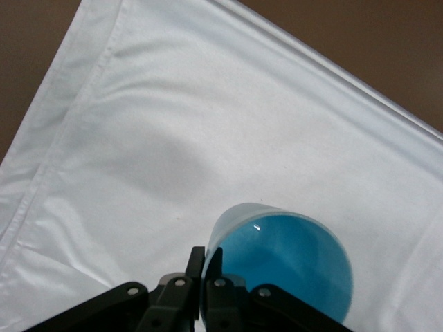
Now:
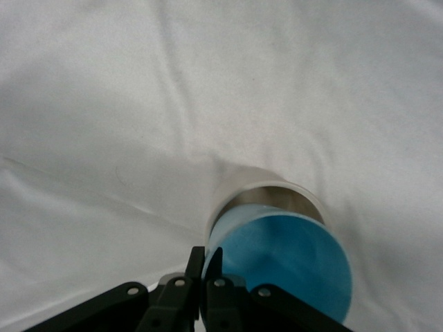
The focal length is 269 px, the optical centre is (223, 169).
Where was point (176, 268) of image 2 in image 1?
out of view
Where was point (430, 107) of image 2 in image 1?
out of view
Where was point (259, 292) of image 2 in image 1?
on the gripper
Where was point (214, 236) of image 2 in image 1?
moved
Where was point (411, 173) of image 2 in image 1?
out of view
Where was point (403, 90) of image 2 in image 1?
out of view
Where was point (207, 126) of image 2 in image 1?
hidden
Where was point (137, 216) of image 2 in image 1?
out of view
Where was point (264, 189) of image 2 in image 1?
out of view
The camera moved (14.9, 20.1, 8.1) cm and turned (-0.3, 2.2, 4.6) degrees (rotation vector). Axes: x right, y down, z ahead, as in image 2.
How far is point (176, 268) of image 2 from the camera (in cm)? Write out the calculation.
Match in image 1: out of view, so can't triangulate
Depth by eye ~ 28.4 cm
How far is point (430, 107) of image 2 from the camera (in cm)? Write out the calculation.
Match in image 1: out of view, so can't triangulate
Depth by eye ~ 27.2 cm
